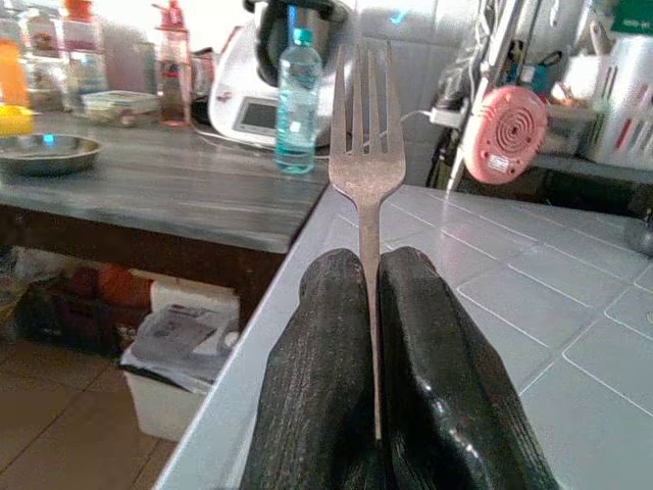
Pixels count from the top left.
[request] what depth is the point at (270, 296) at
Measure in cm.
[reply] 35.0 centimetres
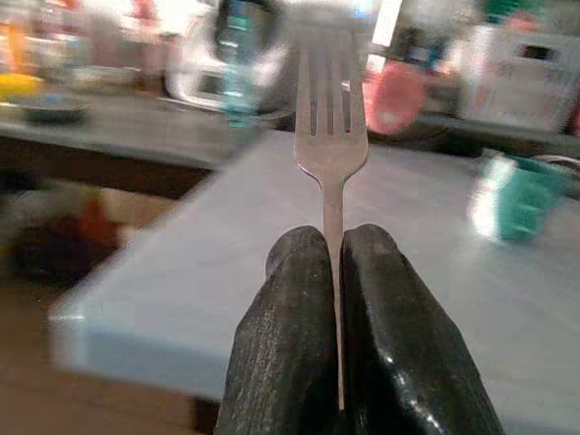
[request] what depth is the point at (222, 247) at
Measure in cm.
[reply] 38.4 centimetres
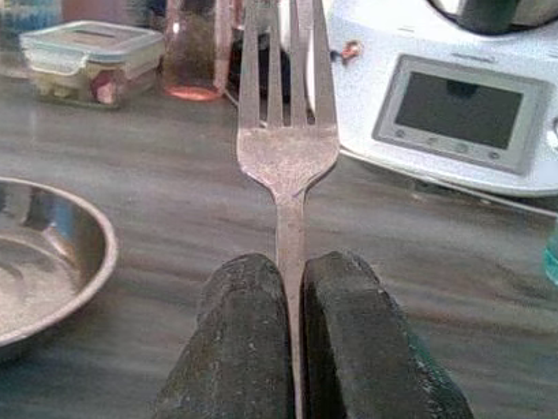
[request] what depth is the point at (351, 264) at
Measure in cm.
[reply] 8.8 centimetres
